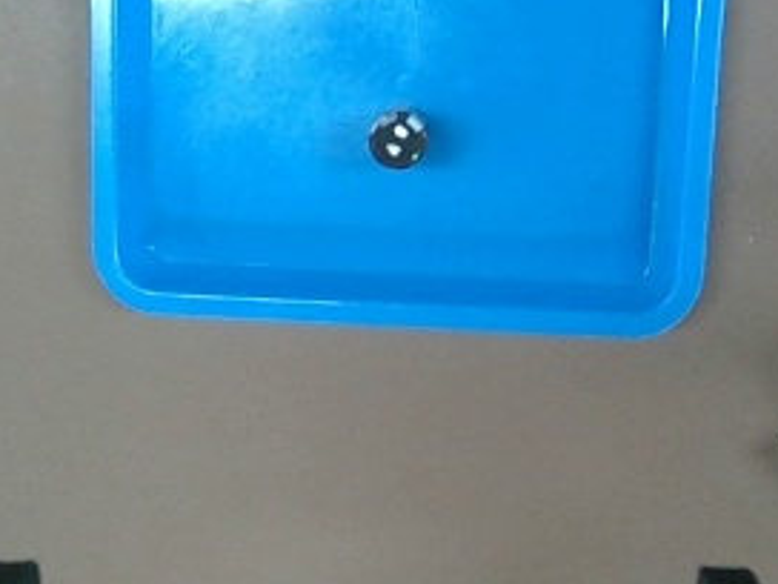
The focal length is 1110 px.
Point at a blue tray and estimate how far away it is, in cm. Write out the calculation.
Location: (173, 256)
Endpoints: (92, 65), (718, 89)
Apparent size = √((718 − 92)² + (89 − 65)²) = 626 px
True size ≈ 33.2 cm
Distance = focal length × true size ÷ apparent size = 1110 × 33.2 ÷ 626 = 58.9 cm
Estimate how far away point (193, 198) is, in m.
0.623
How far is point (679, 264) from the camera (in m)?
0.595
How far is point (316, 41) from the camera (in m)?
0.608
